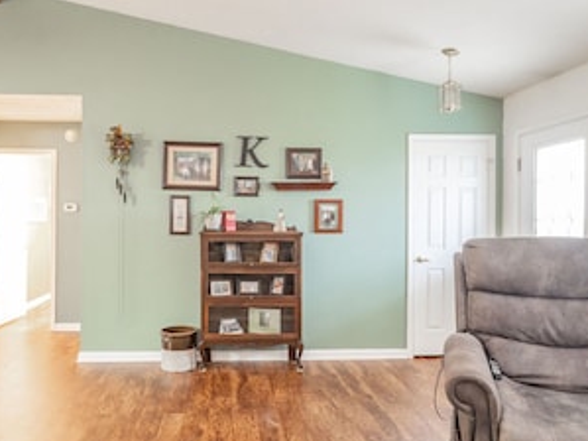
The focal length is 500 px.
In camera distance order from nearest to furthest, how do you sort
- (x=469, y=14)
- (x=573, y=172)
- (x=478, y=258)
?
(x=478, y=258) → (x=469, y=14) → (x=573, y=172)

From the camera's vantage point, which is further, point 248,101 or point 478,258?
point 248,101

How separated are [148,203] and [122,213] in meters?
0.23

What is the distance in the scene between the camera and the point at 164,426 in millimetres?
2899

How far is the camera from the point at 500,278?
2541 mm

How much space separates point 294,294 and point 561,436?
2.55 m

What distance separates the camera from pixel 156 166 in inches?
167

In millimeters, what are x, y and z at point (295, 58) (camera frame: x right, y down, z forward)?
(3, -1406, 4408)

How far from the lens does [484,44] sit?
3595mm

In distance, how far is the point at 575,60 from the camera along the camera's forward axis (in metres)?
3.67

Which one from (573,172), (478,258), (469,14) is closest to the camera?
(478,258)

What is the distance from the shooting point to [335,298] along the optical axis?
14.5 feet

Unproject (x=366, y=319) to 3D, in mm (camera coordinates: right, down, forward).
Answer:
(629, 884, 4461)

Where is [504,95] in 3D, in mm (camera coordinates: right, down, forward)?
(1867, -1111, 4617)

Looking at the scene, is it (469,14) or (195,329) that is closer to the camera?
(469,14)

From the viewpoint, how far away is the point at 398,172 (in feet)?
14.9

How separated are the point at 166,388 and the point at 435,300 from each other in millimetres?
2443

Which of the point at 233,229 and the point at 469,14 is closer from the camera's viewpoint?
the point at 469,14

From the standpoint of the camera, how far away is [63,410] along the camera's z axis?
10.2 feet

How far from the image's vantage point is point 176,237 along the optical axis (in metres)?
4.27

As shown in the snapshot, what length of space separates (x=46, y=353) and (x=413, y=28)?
13.3 feet

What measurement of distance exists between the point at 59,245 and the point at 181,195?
1.85m

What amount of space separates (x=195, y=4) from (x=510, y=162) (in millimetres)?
2973
